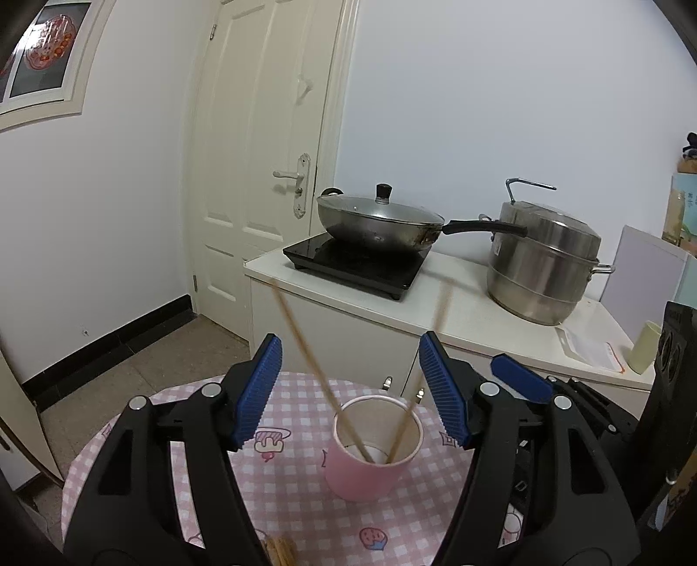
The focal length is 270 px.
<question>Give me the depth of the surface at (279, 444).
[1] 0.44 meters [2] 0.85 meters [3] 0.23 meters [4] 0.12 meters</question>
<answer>[3]</answer>
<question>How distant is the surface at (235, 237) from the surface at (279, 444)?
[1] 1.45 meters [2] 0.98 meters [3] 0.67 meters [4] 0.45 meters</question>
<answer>[2]</answer>
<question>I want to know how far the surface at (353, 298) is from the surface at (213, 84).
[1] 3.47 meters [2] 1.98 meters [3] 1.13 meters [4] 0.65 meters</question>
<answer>[3]</answer>
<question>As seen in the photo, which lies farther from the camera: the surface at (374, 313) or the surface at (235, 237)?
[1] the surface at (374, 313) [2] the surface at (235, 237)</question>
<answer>[2]</answer>
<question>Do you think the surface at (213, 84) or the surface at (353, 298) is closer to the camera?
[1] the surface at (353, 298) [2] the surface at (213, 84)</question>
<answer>[1]</answer>
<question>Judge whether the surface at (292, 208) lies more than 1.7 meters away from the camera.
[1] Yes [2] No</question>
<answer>[2]</answer>
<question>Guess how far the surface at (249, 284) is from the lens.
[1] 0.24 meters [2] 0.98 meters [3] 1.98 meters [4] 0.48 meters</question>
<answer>[4]</answer>
